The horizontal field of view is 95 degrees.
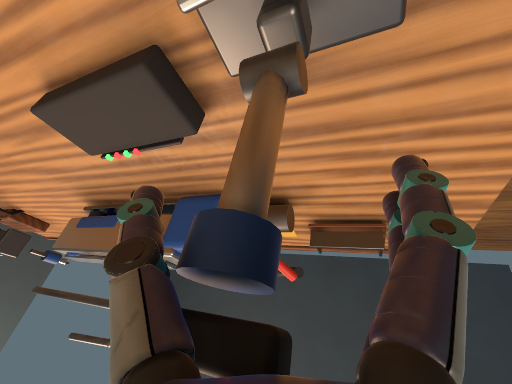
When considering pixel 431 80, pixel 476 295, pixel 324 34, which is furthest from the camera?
pixel 476 295

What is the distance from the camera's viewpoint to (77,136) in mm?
496

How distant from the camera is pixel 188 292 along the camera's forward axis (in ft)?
11.871

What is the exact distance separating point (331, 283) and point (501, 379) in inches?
60.75

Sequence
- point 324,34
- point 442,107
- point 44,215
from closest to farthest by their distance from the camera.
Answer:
point 324,34 → point 442,107 → point 44,215

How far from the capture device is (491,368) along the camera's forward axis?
2.040m

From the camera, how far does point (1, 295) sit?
226.9 centimetres

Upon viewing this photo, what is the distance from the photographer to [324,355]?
8.333 ft

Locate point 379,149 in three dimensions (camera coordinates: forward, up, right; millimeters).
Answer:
(454, 83, 241)

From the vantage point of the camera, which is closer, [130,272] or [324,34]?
[130,272]

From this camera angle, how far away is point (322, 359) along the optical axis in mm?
2527

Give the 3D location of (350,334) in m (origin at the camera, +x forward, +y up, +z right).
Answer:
(2.553, -1.562, 1.036)

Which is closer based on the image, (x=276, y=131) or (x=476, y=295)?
(x=276, y=131)

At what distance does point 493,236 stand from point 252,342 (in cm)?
278.8

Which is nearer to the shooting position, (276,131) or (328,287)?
(276,131)

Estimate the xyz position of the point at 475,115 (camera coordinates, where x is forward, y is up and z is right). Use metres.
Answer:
(0.361, 0.119, 0.340)

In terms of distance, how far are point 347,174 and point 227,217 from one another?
1.621 feet

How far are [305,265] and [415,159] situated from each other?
327.1 centimetres

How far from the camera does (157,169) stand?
0.665 m

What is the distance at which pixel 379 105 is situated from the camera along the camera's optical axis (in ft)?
1.234

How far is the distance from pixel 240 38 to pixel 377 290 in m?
3.077

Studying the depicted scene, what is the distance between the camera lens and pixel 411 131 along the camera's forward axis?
1.333 ft

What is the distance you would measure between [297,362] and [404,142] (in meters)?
2.952
